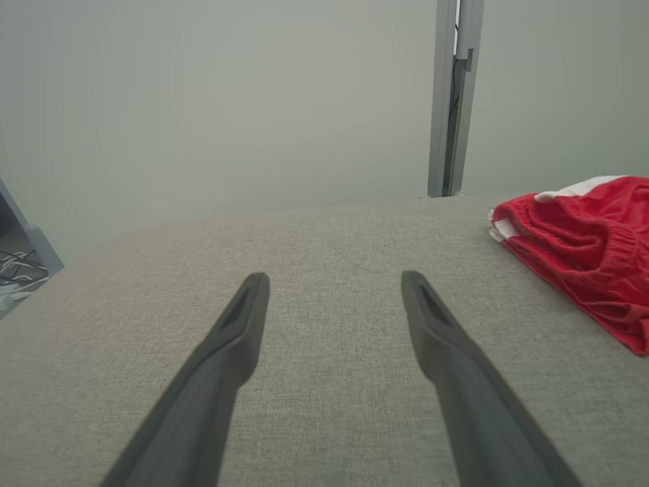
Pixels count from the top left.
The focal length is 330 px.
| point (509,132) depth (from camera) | 24 in |
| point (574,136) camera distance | 24 in |
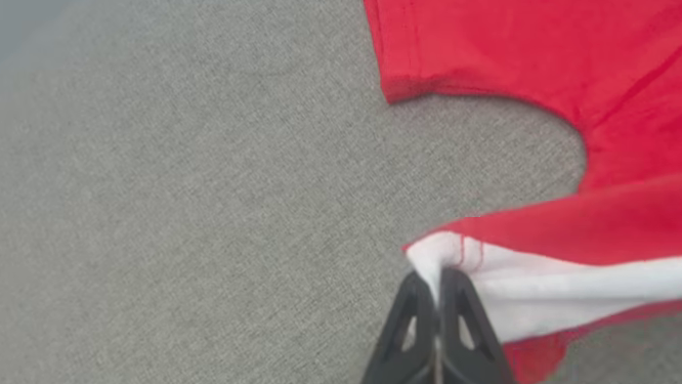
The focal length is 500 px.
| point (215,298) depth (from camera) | 10 in |
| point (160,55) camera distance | 13 in |
